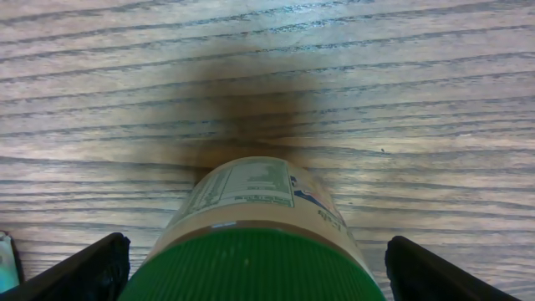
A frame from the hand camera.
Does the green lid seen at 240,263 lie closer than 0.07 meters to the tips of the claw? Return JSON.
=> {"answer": true}
